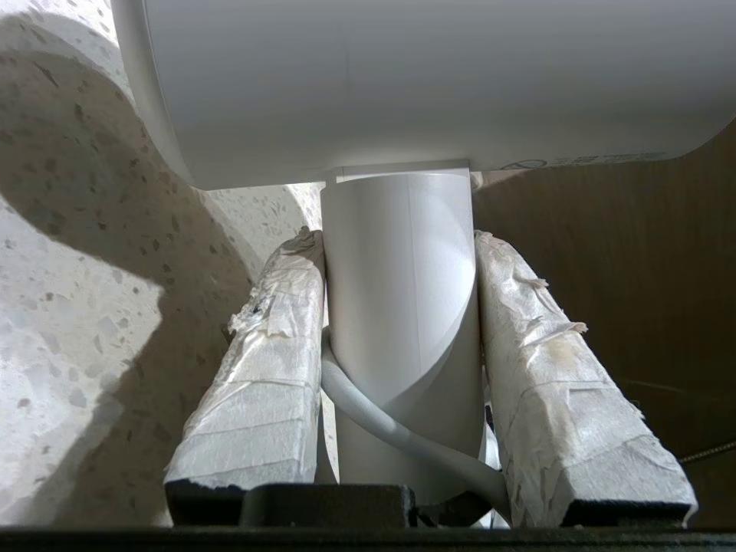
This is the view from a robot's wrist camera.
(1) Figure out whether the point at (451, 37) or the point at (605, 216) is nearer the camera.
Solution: the point at (451, 37)
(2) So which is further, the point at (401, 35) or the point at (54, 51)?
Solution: the point at (54, 51)
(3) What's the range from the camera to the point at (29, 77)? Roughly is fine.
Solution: approx. 13 cm
